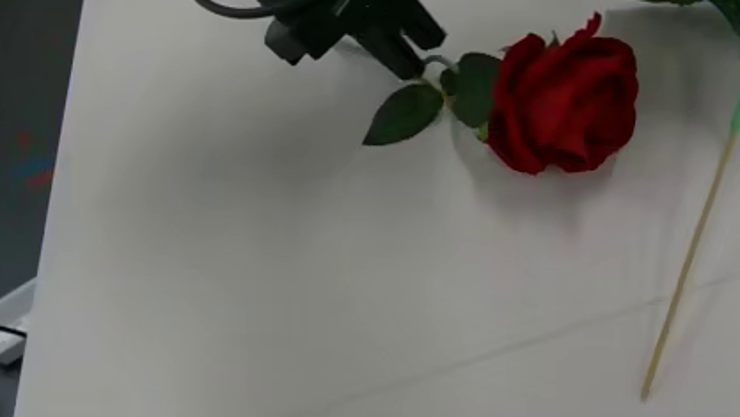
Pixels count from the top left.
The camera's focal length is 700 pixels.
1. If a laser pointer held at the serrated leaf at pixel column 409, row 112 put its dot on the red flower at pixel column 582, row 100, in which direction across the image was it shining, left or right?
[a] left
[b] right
[b]
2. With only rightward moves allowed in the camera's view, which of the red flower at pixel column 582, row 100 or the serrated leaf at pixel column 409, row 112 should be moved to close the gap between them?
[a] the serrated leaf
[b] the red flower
[a]
